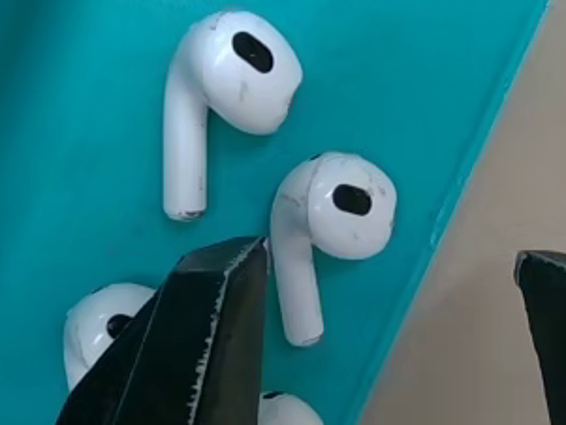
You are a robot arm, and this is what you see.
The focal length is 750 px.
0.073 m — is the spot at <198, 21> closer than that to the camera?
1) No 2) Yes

1) No

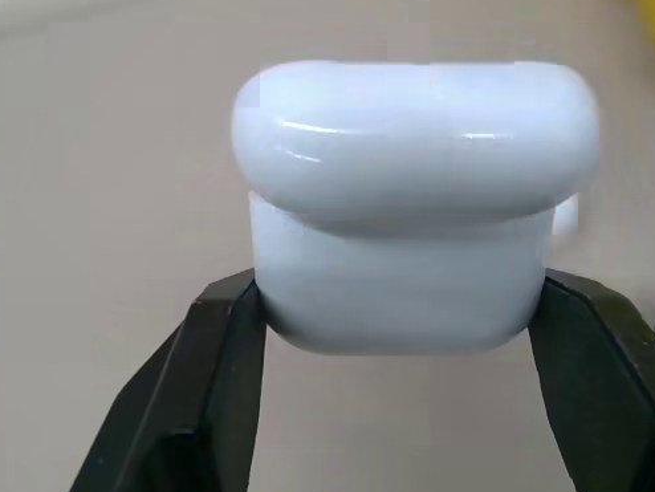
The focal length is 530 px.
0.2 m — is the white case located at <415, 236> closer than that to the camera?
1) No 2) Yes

2) Yes

